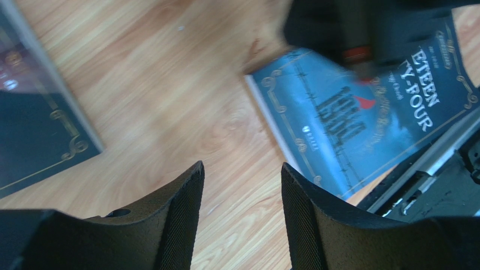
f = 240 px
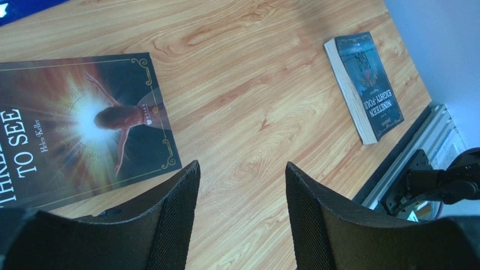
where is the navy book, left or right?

left

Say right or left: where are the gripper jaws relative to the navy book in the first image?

left

